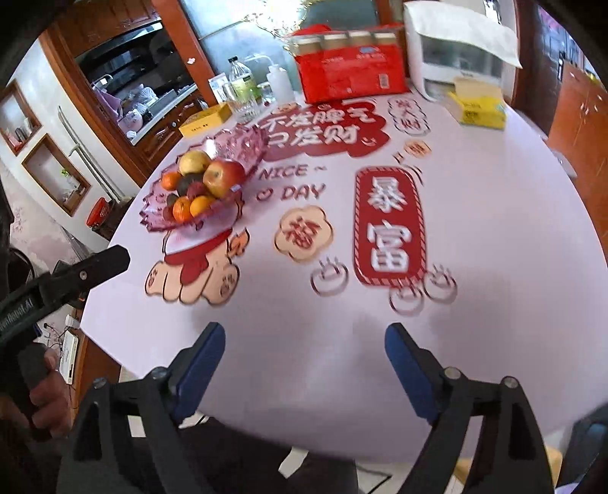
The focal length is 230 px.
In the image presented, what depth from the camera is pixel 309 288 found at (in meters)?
0.277

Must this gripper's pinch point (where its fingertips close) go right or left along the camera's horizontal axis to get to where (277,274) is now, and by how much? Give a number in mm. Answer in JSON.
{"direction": "left", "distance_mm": 36}

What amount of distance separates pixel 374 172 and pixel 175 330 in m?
0.394

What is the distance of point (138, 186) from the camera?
1196 millimetres

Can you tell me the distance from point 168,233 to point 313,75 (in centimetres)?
51.6

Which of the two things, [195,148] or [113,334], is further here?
[195,148]

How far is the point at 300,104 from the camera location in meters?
0.561

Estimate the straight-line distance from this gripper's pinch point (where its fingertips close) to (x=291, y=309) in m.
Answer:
0.143

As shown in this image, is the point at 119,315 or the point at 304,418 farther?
the point at 119,315

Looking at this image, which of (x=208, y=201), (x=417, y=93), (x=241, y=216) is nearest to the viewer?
(x=208, y=201)

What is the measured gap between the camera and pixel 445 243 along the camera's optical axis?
10.20 inches

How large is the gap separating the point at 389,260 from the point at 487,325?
147mm

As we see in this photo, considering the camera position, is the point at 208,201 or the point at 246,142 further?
the point at 246,142

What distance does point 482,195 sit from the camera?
277 mm

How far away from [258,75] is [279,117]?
26.3 centimetres

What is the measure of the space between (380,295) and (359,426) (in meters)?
0.146

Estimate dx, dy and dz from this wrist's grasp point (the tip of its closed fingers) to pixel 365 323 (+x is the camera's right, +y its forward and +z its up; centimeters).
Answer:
(6.4, 11.1, -3.1)

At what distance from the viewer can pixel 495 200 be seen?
266mm

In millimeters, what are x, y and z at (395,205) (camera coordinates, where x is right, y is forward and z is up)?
(128, 306, 80)

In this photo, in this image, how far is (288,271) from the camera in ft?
0.971

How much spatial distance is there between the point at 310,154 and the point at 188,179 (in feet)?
0.784

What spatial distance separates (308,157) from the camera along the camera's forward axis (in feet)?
1.338

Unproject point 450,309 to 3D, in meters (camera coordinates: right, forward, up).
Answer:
(0.163, 0.220, -0.053)

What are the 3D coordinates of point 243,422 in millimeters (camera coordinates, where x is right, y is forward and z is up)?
(-70, 212, -183)

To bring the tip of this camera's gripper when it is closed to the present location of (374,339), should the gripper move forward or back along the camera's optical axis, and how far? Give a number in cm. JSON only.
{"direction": "forward", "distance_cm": 10.0}

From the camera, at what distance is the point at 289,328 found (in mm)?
258

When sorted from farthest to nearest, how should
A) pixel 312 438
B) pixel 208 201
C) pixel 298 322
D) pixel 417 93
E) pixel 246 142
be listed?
pixel 417 93 > pixel 246 142 > pixel 208 201 > pixel 298 322 > pixel 312 438
